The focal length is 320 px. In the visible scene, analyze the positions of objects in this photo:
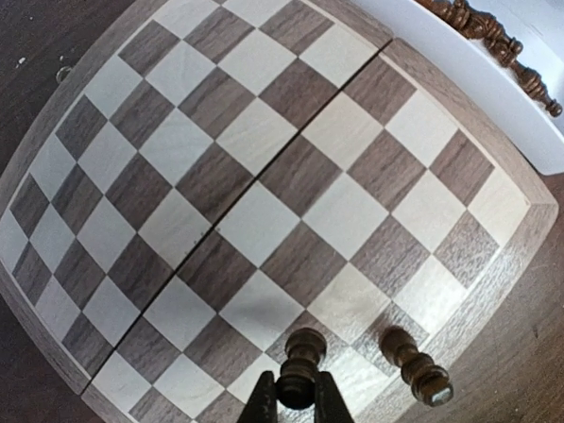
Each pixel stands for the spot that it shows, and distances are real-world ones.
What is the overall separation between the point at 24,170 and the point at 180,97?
0.119m

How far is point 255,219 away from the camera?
150mm

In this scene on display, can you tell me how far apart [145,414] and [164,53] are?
0.679ft

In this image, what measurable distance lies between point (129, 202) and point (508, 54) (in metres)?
0.250

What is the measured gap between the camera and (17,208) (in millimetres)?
159

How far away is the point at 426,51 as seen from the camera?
15.8cm

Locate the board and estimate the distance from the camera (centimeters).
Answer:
(265, 220), 14.9 centimeters

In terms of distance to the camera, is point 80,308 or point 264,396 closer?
point 264,396

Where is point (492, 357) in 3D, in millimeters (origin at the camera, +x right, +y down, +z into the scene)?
(139, 96, 163)

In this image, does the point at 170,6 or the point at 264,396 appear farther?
the point at 170,6

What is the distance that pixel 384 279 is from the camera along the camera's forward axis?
146 millimetres

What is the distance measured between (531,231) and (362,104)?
12.1cm

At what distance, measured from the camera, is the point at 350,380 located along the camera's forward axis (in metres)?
0.144

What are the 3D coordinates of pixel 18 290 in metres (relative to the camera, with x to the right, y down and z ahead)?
(-0.174, 0.050, 0.156)

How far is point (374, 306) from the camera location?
0.145 meters

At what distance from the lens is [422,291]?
0.474ft

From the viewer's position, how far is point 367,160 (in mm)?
148

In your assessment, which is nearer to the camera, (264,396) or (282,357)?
(264,396)
